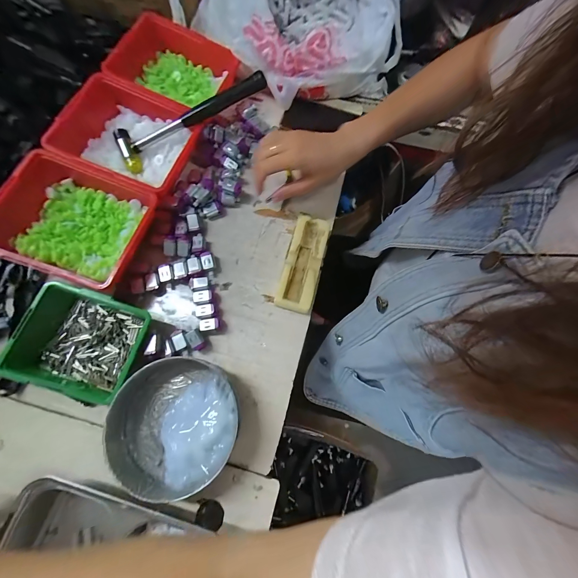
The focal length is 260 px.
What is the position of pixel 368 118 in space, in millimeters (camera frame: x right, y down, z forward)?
(105, -225, 339)

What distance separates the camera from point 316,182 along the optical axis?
0.34 metres

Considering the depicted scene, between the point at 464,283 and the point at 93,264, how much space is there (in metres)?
0.41

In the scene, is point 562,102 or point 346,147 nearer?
point 562,102

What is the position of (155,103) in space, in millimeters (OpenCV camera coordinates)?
(-203, -281, 389)

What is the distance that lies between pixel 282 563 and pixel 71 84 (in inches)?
25.55

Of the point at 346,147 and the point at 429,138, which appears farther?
the point at 429,138

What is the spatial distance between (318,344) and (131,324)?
36.5 cm

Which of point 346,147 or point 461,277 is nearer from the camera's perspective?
point 461,277

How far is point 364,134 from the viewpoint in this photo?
1.084ft

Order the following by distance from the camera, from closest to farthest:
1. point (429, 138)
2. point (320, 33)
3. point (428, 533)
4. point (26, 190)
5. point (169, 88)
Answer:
point (428, 533), point (26, 190), point (320, 33), point (169, 88), point (429, 138)

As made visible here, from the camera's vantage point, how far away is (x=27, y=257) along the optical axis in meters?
0.31

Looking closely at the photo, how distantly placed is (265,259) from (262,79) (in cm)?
24.9

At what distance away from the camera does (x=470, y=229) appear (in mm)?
215

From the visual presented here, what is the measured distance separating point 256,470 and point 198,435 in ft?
0.27

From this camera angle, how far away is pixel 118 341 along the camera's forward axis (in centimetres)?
31.7

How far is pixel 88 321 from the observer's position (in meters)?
0.32

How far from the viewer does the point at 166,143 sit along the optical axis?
0.39 m

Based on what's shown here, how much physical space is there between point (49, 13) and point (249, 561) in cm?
81.8

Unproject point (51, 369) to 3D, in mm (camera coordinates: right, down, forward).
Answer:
(-277, 94, 299)

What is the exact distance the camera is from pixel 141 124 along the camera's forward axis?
404 mm

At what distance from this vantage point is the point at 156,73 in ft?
1.44

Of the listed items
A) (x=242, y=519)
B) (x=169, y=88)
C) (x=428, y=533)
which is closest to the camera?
(x=428, y=533)
